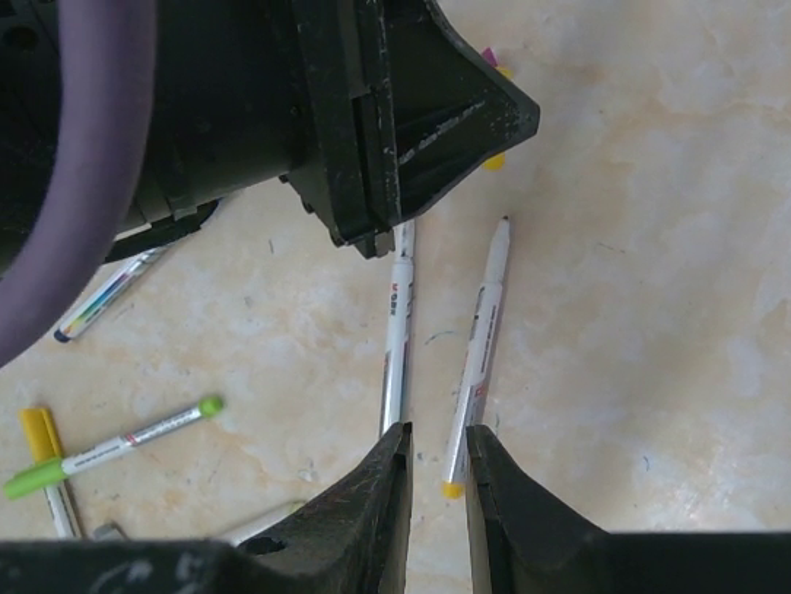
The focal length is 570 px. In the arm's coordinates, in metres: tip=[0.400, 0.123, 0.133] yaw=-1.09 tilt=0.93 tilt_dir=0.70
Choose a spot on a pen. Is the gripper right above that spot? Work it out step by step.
Pen: at (473, 390)
Where the gripper would land: (513, 405)
Gap right in the picture ≈ -0.018 m
Gap up in the picture ≈ 0.007 m
Picture right, in the arm's axes = (cos(yaw), sin(yaw)) = (cos(-1.09), sin(-1.09)) = (0.462, -0.887)
Picture up, in the arm's axes = (-sin(yaw), cos(yaw)) = (0.887, 0.462)
Move = gap right · picture right + gap up · picture up = -0.018 · (0.462, -0.887) + 0.007 · (0.887, 0.462) = (-0.002, 0.019) m
New position = tip + move = (0.400, 0.123) + (-0.002, 0.019) = (0.398, 0.142) m
Length of the move = √((-0.002)² + 0.019²) = 0.019 m
Lined up (within 0.02 m)? 0.019 < 0.02, so yes
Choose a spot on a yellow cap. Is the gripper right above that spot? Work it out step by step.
Yellow cap: at (38, 423)
Where the gripper would land: (513, 405)
Gap right in the picture ≈ -0.283 m
Gap up in the picture ≈ -0.018 m
Picture right, in the arm's axes = (cos(yaw), sin(yaw)) = (cos(-1.09), sin(-1.09)) = (0.462, -0.887)
Picture up, in the arm's axes = (-sin(yaw), cos(yaw)) = (0.887, 0.462)
Move = gap right · picture right + gap up · picture up = -0.283 · (0.462, -0.887) + (-0.018) · (0.887, 0.462) = (-0.147, 0.243) m
New position = tip + move = (0.400, 0.123) + (-0.147, 0.243) = (0.253, 0.366) m
Length of the move = √((-0.147)² + 0.243²) = 0.284 m
Lined up (within 0.02 m)? 0.284 ≥ 0.02, so no
